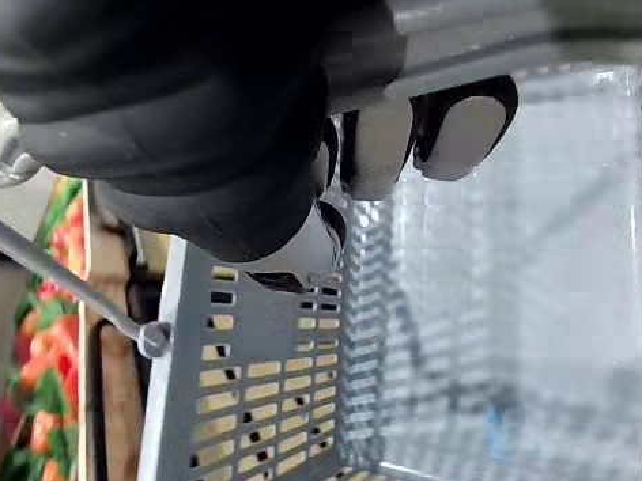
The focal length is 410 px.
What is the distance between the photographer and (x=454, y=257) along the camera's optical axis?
313mm

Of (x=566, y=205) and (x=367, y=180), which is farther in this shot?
(x=566, y=205)

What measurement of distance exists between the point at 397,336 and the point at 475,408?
7.1 cm

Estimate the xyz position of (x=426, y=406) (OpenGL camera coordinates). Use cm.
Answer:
(7.8, -12.4, -30.9)

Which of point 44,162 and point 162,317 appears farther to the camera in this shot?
point 162,317

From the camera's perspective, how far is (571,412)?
27.0 centimetres

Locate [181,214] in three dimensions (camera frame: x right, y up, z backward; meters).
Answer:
(-0.024, 0.005, -0.069)

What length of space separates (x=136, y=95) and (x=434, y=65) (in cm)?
4.5

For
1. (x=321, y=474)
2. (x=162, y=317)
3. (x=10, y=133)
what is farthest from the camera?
(x=321, y=474)

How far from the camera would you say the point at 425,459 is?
0.304 m

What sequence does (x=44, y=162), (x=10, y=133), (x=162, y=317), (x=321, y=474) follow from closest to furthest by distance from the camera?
(x=44, y=162) → (x=10, y=133) → (x=162, y=317) → (x=321, y=474)

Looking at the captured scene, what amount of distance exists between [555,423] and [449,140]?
253 millimetres

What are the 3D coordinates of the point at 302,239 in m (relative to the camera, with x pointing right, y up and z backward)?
(-0.004, 0.000, -0.096)

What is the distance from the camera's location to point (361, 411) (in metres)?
0.325

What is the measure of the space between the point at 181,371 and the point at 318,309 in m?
0.121

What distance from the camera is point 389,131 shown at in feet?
0.314

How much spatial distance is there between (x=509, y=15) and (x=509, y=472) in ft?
0.990

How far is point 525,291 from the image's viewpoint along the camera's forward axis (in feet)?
0.958

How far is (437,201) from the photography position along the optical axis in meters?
0.322

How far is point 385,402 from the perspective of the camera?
0.320 metres

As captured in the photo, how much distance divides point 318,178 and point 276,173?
2.1 cm

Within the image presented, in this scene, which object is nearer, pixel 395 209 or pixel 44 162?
pixel 44 162

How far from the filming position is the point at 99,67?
0.044 meters
